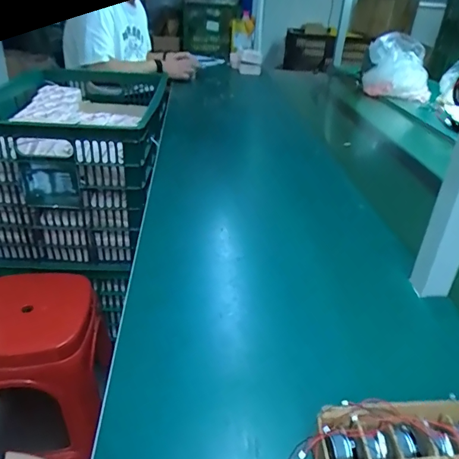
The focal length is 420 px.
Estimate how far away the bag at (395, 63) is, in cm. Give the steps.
Edge pixels: (395, 31), (395, 98)
Actual size: about 23.7 cm
Apparent size = 98 - 31 = 67 px
Depth = focal length * actual size / apparent size = 420 * 23.7 / 67 = 148.6 cm
